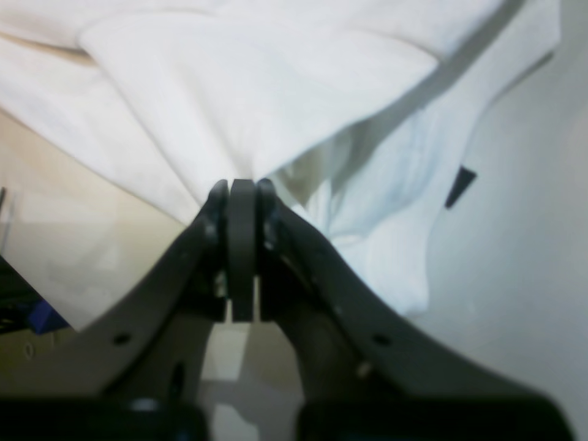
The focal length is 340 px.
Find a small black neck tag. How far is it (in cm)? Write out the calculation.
Position in the image: (460, 184)
Edges: (449, 208), (469, 169)
Apparent span = √((469 − 449)² + (208 − 169)²) = 44 px
Actual span ≈ 2.2 cm
Distance = focal length × actual span ÷ apparent span = 340 × 2.2 ÷ 44 = 17.0 cm
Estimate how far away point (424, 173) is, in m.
0.162
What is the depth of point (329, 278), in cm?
7.3
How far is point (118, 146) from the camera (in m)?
0.237
